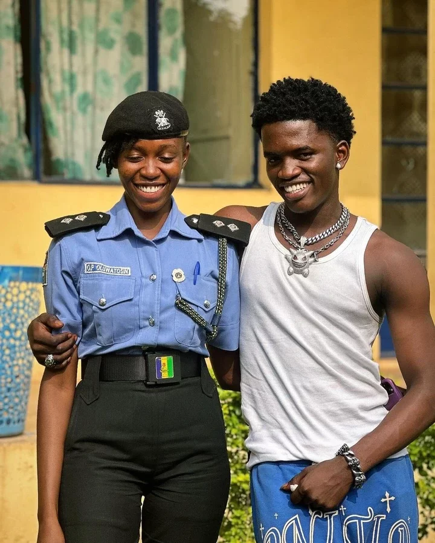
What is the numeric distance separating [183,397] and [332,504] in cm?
50

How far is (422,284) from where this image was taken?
251 cm

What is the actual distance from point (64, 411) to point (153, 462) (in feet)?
0.96

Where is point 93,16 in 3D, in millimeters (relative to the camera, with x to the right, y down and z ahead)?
(-863, -1783, 6320)

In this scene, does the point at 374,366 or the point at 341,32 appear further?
the point at 341,32

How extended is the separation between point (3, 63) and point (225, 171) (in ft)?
5.76

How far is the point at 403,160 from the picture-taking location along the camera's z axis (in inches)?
307

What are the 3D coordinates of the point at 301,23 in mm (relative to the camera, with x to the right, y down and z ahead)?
(598, -1773, 6469)

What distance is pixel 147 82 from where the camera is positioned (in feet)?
21.3

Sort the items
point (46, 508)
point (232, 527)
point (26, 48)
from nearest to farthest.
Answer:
1. point (46, 508)
2. point (232, 527)
3. point (26, 48)

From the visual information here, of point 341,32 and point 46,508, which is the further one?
point 341,32

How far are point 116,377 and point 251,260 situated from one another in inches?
20.7

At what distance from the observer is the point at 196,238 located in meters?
2.71

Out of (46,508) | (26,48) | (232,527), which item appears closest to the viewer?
(46,508)

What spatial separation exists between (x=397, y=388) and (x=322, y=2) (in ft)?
14.6

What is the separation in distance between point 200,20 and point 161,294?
443 cm

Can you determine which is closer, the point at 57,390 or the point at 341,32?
the point at 57,390

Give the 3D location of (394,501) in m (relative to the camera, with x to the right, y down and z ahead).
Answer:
(0.49, 0.65, 2.53)

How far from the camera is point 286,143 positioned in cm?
260

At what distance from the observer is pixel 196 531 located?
255 cm

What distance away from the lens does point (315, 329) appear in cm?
255

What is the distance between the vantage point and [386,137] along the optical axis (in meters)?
7.70

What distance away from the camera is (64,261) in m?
2.57
